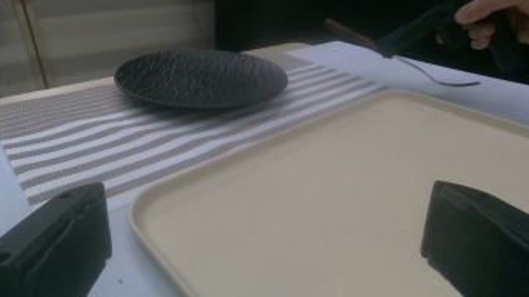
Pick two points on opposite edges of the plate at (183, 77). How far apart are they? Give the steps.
Real span ≈ 20.2 cm
Opposite edges: (114, 78), (286, 78)
Span in the image = 286 − 114 = 172 px
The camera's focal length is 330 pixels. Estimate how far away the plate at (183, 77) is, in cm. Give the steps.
Distance = focal length × real span / span in the image = 330 × 20.2 / 172 = 38.8 cm
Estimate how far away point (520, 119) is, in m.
0.383
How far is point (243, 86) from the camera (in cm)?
41.0
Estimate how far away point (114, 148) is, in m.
0.296
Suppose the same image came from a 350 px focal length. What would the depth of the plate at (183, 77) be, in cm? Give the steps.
Distance = focal length × real span / span in the image = 350 × 20.2 / 172 = 41.1 cm
